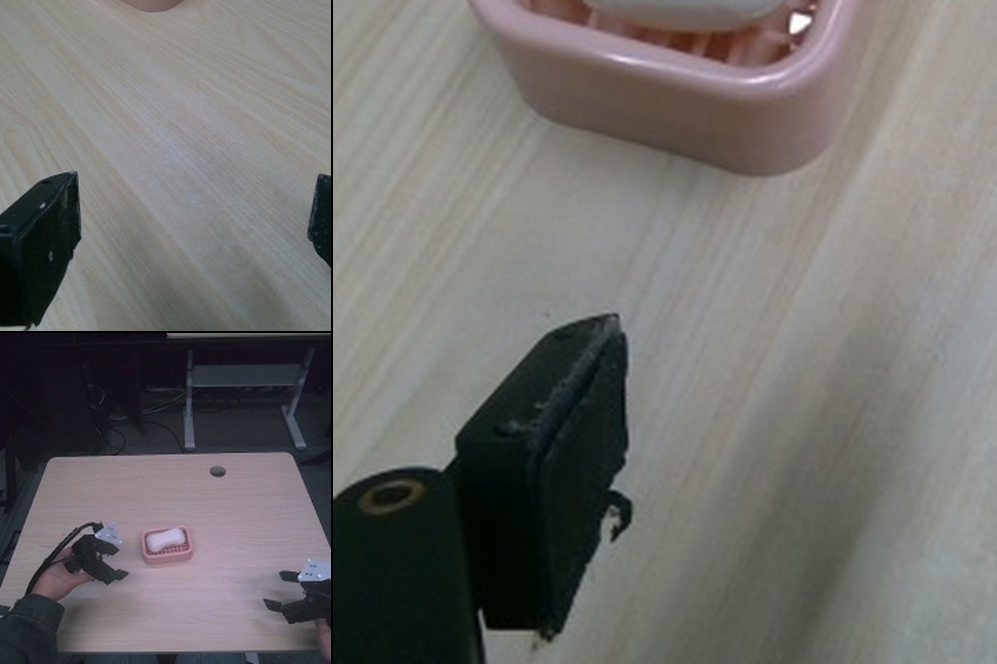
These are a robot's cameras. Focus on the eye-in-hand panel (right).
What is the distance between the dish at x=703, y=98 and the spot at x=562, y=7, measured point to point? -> Around 4.8 cm.
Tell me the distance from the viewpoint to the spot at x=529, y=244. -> Somewhere near 16.7 cm.
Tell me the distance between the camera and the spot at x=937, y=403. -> Close to 14.3 cm.
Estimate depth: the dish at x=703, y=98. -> Roughly 13.7 cm.
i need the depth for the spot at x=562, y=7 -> Around 16.0 cm.
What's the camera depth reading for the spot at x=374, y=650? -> About 5.3 cm from the camera.
